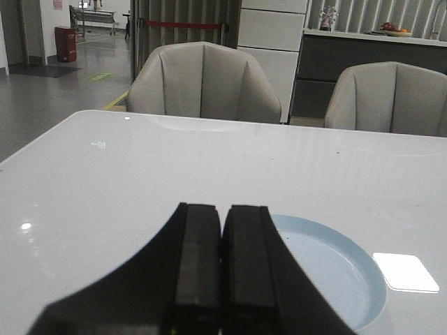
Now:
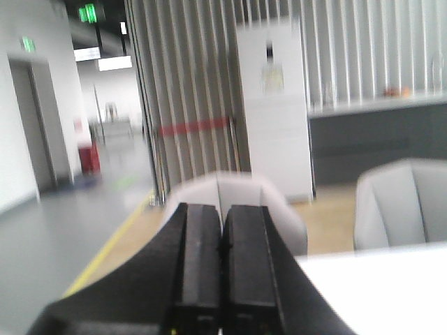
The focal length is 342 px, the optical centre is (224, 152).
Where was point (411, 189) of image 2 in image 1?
[390, 85]
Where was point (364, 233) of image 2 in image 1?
[337, 114]
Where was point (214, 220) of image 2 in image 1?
on the gripper
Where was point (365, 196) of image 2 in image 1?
[346, 83]
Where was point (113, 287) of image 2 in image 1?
on the gripper
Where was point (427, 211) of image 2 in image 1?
[398, 109]
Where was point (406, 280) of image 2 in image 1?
[367, 144]
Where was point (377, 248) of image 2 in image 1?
[344, 130]
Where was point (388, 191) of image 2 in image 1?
[369, 83]
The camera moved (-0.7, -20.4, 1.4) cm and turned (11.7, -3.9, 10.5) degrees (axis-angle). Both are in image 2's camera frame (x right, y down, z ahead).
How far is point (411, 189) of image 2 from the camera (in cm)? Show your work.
In image 1: (390, 85)
Lens distortion: small
Corrected for the turn = (390, 85) rotated by (-11.7, 3.9, -10.5) degrees = (406, 123)
Disparity in y = 123 - 189 = -66 px
Pixels from centre = 123 - 152 = -29 px
Depth = (focal length * move down - pixels from centre * move ahead) / disparity = (342 * (-20.4) - (-29) * 1.4) / (-66) = (-6976.8 - (-40.6)) / (-66) = -6936.2 / (-66) = 105.1 cm
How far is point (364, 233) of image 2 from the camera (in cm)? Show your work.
In image 1: (337, 114)
Lens distortion: small
Corrected for the turn = (337, 114) rotated by (-11.7, 3.9, -10.5) degrees = (360, 161)
Disparity in y = 161 - 233 = -72 px
Pixels from centre = 161 - 152 = 9 px
Depth = (focal length * move down - pixels from centre * move ahead) / disparity = (342 * (-20.4) - 9 * 1.4) / (-72) = (-6976.8 - 12.6) / (-72) = -6989.4 / (-72) = 97.1 cm
